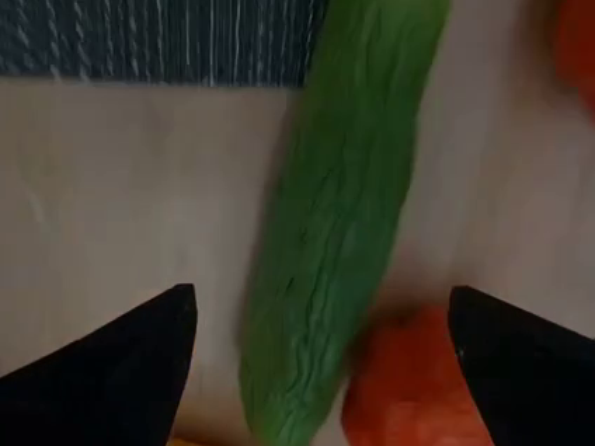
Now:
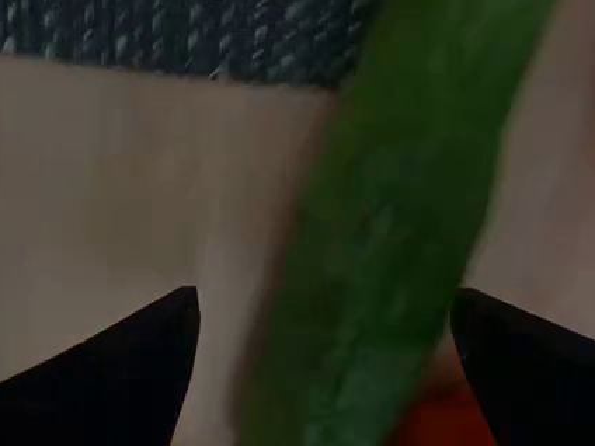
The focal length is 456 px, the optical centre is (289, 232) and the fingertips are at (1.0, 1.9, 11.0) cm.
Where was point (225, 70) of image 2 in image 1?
[213, 78]
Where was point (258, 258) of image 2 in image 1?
[251, 217]
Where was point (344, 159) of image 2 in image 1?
[307, 139]
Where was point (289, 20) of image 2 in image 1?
[261, 35]
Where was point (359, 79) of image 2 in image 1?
[314, 78]
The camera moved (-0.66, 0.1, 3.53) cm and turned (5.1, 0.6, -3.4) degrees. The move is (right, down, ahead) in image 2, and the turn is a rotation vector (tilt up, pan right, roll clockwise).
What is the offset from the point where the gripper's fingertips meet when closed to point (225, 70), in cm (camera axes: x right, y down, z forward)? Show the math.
Match in image 1: (213, 78)
Lens distortion: small
Without the rotation = (213, 78) rotated by (-5.1, -0.6, 3.4) degrees = (218, 118)
Parallax in y = 118 - 70 = 48 px
Pixels from centre = 118 - 232 = -114 px
Depth = (focal length * move down - pixels from centre * move ahead) / parallax = (456 * 0.1 - (-114) * 3.53) / 48 = (45.6 - (-402.42)) / 48 = 448.02 / 48 = 9.3 cm
Right of the camera = (x - centre x) * depth / focal length = (225 - 289) * 9.3 / 456 = -1.3 cm
Down from the camera = (y - centre y) * depth / focal length = (70 - 232) * 9.3 / 456 = -3.3 cm
Offset = (right, down, depth) - fingertips = (-1.3, -3.3, 9.3) - (1.0, 1.9, 11.0) = (-2.3, -5.2, -1.7) cm
Would the fingertips close on that exact spot? no
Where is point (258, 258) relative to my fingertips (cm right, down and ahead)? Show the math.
Match in image 1: (251, 217)
Lens distortion: small, but the parallax is too slight for a reliable depth
Estimated depth ≈ 11.3 cm
Right of the camera = (x - centre x) * depth / focal length = (258 - 289) * 11.3 / 456 = -0.8 cm
Down from the camera = (y - centre y) * depth / focal length = (258 - 232) * 11.3 / 456 = 0.6 cm
Offset = (right, down, depth) - fingertips = (-0.8, 0.6, 11.3) - (1.0, 1.9, 11.0) = (-1.8, -1.3, 0.3) cm
Would the fingertips close on that exact spot? maybe
